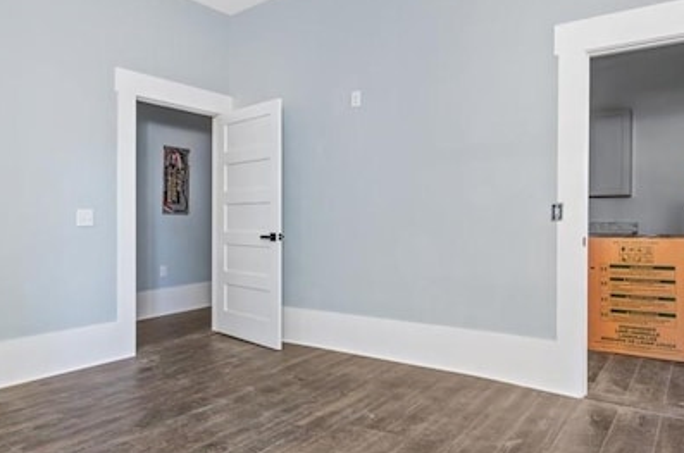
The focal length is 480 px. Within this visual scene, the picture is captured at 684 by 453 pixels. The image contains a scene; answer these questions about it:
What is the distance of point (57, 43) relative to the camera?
125 inches

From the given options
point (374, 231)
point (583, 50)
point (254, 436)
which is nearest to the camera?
point (254, 436)

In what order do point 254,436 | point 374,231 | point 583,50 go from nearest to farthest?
point 254,436 → point 583,50 → point 374,231

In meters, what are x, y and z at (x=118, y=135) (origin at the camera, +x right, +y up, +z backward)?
(-1.70, 0.69, -3.52)

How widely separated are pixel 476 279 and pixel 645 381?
125cm

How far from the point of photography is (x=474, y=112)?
10.6 feet

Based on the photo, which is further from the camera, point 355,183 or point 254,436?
point 355,183

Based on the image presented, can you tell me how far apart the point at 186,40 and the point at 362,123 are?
1.75m

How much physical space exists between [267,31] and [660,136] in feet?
13.4

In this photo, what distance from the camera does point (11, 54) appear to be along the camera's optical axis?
296cm

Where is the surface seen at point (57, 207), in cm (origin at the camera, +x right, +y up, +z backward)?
(-198, 13, -319)

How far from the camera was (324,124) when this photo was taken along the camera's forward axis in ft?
12.9

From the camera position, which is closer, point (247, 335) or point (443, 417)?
point (443, 417)

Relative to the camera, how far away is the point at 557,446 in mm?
2204

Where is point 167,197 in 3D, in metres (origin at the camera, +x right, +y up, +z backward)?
(-2.00, 0.33, -5.34)

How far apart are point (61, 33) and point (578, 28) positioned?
3324 mm

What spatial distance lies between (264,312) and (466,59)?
242cm

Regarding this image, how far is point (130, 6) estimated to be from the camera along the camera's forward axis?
11.9ft

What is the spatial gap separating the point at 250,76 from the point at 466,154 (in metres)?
2.20

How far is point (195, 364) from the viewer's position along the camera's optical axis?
3.37 m

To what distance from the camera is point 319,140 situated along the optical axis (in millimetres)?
3964

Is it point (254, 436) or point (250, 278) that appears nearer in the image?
point (254, 436)

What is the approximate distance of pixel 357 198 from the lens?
3.76 metres
